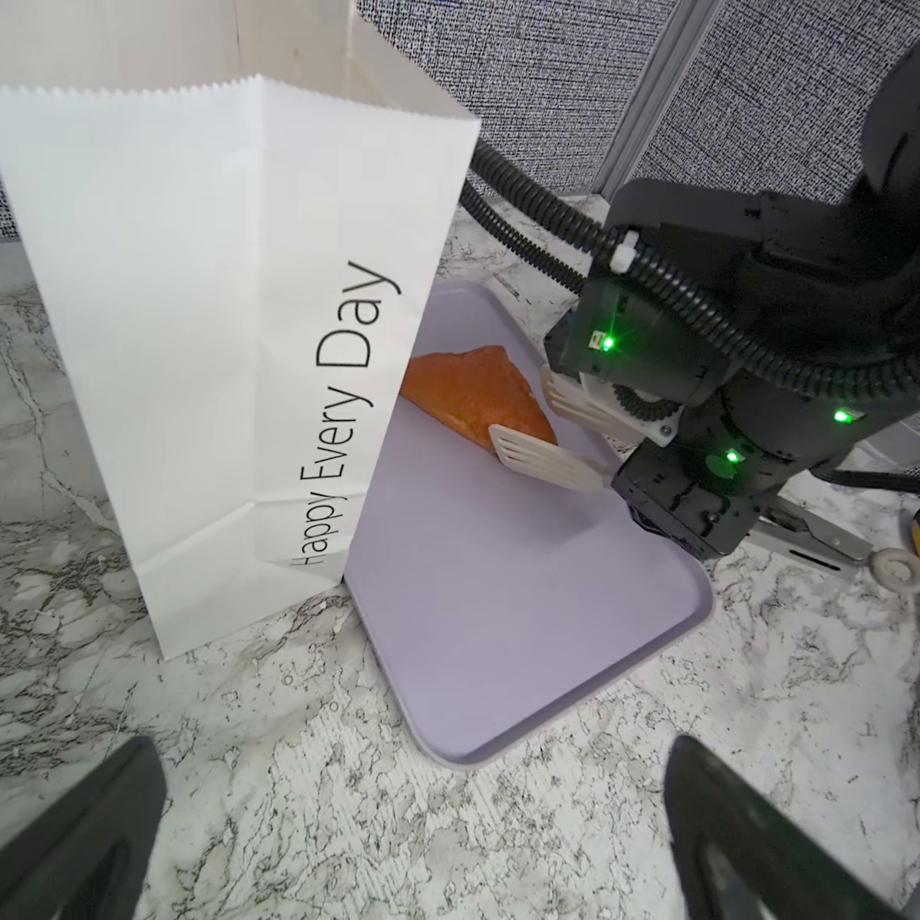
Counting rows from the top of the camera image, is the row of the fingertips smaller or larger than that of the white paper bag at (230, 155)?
larger
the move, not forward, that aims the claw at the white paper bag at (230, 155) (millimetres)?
38 mm to the left / 95 mm up
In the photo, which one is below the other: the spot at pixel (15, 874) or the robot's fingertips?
the spot at pixel (15, 874)
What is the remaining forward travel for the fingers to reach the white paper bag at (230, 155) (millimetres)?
71 mm
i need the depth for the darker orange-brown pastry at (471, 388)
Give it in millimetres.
412 mm
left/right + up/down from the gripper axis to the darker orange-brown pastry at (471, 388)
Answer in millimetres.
55 mm to the right / 41 mm down
